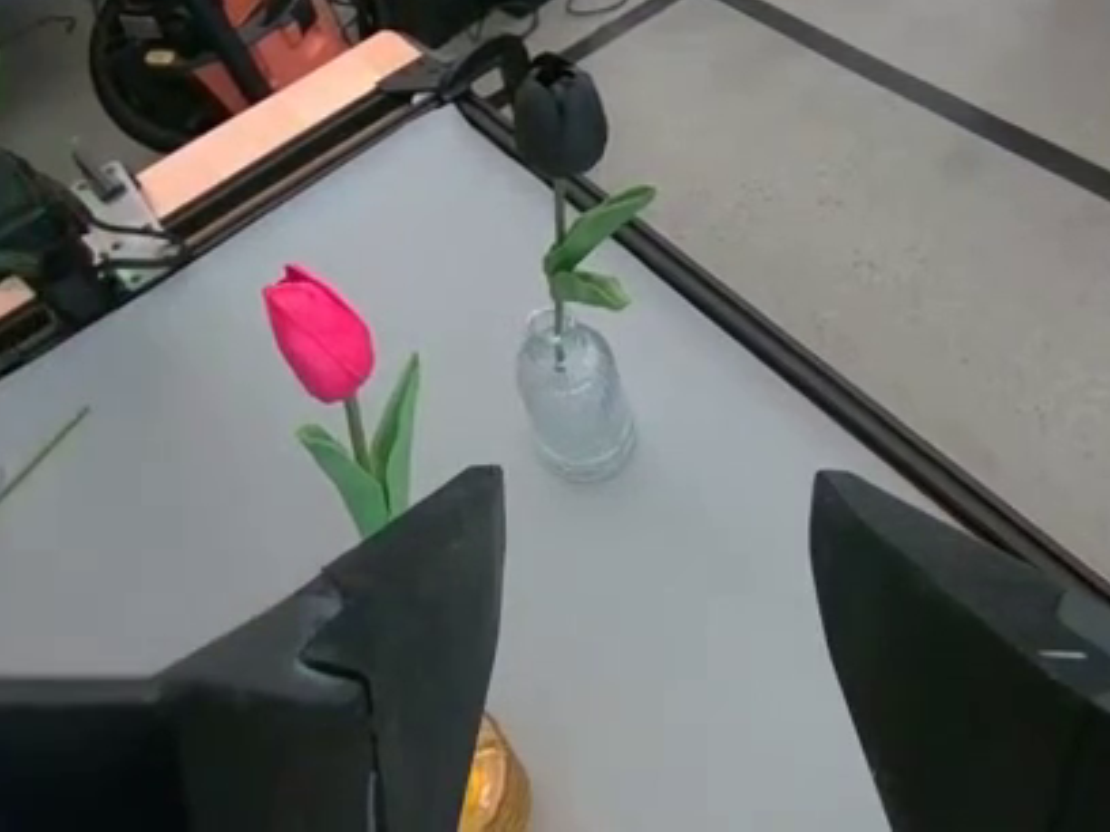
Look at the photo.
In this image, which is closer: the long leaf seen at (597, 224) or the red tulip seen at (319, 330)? red tulip
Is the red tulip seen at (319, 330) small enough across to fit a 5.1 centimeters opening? yep
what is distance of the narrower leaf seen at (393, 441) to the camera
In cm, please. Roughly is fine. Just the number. 31
